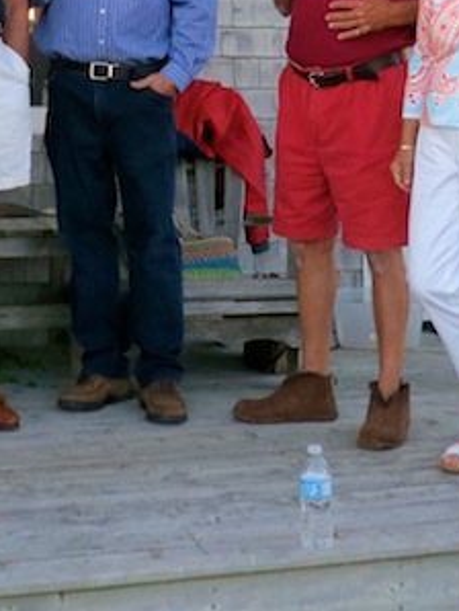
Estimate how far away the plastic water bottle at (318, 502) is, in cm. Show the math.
Edge pixels: (314, 443), (314, 549)
Real size ~ 22.7 cm
Size in pixels = 549 - 443 = 106 px
Focal length ~ 1170 px
Depth = focal length * real size / size in pixels = 1170 * 22.7 / 106 = 250.6 cm
